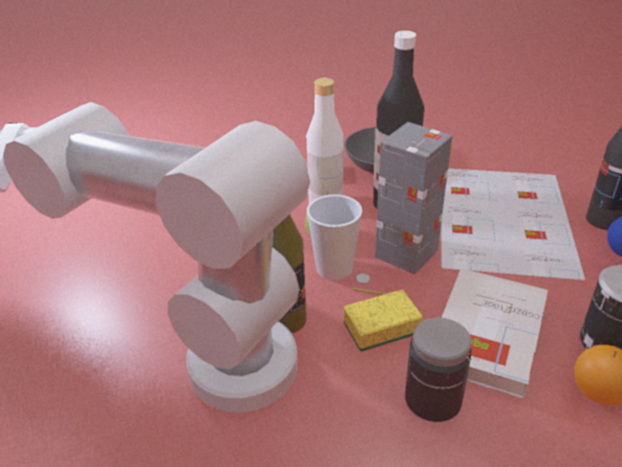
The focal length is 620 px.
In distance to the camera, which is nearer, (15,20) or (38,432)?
(38,432)

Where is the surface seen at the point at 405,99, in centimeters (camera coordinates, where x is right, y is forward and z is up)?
(14.6, 94.6, 20.5)

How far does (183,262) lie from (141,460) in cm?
35.1

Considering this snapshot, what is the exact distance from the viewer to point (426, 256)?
3.109ft

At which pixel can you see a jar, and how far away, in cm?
[437,369], 66.9 cm

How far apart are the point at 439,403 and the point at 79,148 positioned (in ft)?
1.661

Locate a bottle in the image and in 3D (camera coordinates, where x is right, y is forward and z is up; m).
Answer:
[325,144], at (0.023, 0.987, 0.143)

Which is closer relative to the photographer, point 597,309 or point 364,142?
point 597,309

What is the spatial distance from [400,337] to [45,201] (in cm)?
48.7

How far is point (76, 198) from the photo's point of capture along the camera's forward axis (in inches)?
29.20

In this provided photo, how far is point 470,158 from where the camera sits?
121.0 cm

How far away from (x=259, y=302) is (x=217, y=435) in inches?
6.78

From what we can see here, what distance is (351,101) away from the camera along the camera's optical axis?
1.427 metres

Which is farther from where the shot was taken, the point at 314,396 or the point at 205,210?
the point at 314,396

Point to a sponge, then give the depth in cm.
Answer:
(381, 320), 81.7 cm

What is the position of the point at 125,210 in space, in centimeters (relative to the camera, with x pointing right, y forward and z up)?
(-33.0, 109.6, 4.1)

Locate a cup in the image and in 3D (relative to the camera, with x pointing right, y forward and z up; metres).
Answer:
(334, 237), at (0.034, 0.872, -0.006)

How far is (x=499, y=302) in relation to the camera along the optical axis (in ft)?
2.779

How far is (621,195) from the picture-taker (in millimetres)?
971

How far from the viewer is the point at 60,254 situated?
3.285ft

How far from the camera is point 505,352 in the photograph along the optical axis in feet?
2.541
